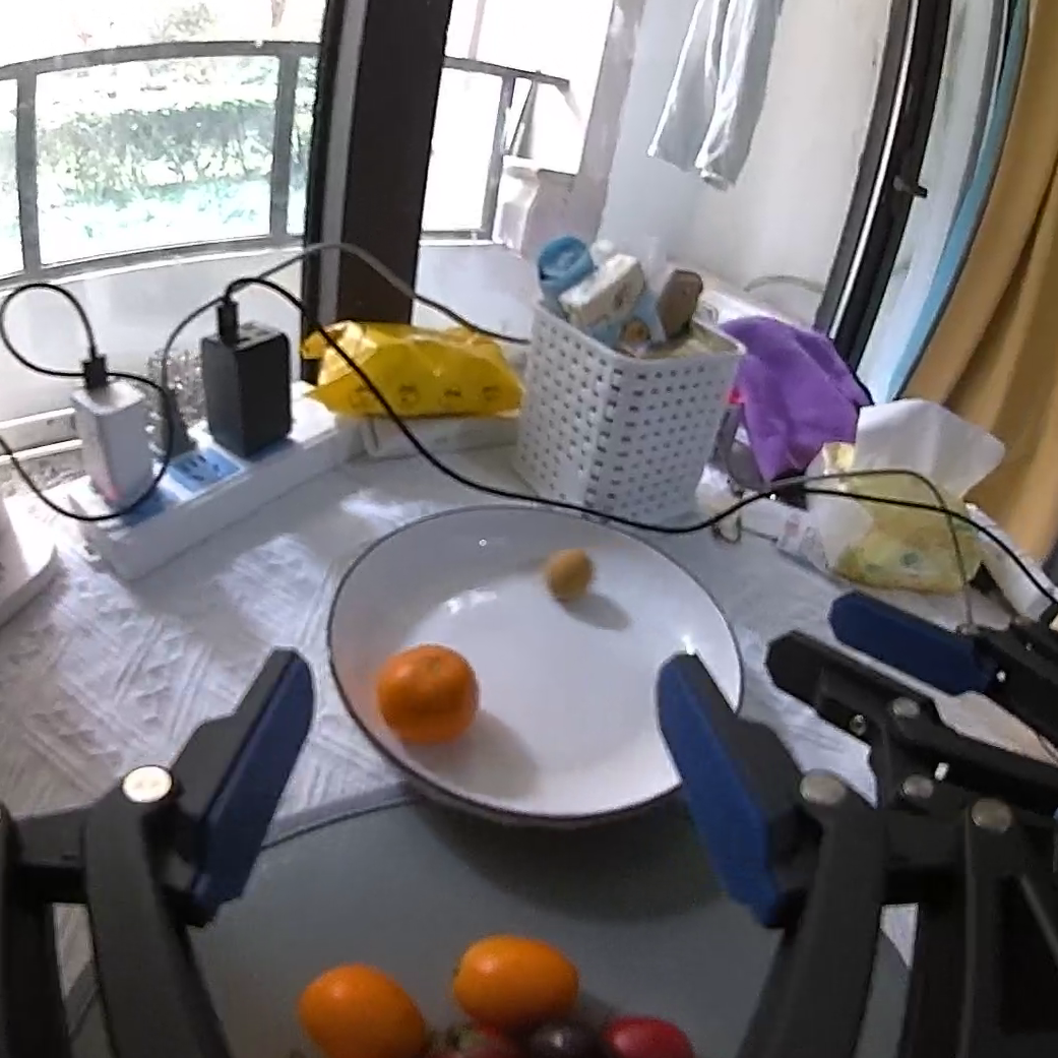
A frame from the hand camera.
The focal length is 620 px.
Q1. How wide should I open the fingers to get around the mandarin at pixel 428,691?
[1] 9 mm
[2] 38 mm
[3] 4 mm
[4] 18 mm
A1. 2

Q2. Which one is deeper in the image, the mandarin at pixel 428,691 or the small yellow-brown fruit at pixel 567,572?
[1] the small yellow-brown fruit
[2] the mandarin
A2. 1

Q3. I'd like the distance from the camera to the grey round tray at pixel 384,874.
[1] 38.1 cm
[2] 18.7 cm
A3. 2

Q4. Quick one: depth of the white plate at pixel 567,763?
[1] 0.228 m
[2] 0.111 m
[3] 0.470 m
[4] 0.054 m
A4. 1

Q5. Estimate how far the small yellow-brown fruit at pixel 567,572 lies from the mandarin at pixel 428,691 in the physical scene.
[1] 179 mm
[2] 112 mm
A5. 2

